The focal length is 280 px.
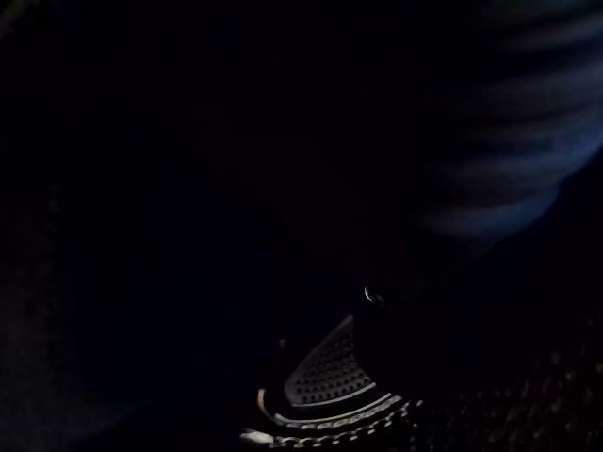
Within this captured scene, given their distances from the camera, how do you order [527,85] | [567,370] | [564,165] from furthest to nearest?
[567,370] → [527,85] → [564,165]

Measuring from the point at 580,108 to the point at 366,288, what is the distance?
7.4 cm

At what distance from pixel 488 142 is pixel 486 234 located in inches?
1.04

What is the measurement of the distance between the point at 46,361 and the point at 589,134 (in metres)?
0.115

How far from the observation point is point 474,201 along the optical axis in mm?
77

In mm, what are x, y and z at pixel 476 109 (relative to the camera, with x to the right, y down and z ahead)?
(40, -30, 67)

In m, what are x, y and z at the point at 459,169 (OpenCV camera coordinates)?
(0.040, -0.017, 0.076)

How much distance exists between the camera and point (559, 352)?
0.094 m

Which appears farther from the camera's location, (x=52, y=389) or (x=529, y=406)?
(x=529, y=406)

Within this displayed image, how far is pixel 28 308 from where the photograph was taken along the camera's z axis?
71 mm

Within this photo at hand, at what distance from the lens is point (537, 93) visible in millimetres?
63

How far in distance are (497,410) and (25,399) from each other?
156 mm

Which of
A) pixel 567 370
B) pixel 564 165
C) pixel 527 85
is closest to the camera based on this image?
pixel 564 165

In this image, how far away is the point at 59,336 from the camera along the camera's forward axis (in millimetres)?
76

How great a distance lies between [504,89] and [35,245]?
0.095 metres

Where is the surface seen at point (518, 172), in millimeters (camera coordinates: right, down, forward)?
(52, -15, 71)

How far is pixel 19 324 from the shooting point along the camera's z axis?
74 millimetres

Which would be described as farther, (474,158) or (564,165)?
(474,158)

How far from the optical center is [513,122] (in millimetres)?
68

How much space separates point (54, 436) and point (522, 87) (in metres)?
0.117

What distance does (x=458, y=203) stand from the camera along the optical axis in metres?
0.078

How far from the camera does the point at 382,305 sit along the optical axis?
0.109m

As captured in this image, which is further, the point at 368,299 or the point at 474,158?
the point at 368,299
